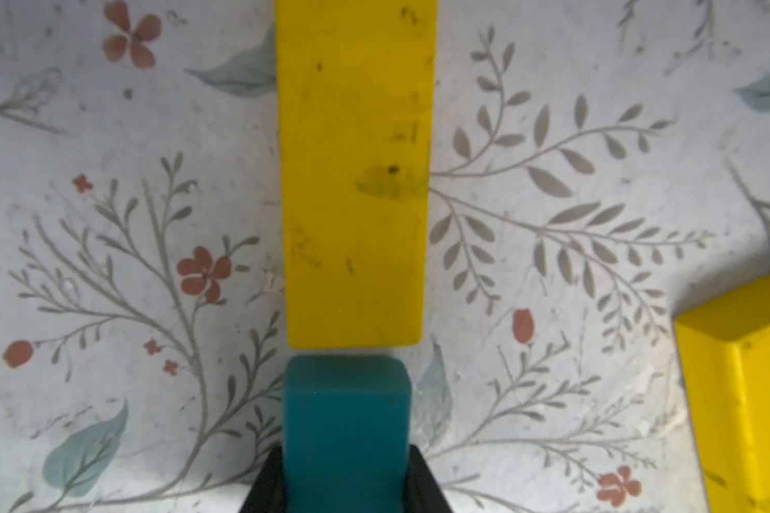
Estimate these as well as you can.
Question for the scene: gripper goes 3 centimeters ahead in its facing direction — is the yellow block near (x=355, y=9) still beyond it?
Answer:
Nope.
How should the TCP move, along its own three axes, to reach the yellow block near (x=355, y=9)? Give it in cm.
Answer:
Right: 0.3 centimeters, up: 9.9 centimeters and forward: 1.1 centimeters.
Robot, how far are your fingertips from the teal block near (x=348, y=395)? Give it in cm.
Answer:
3.3 centimeters.
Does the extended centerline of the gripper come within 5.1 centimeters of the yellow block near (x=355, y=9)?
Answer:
Nope.
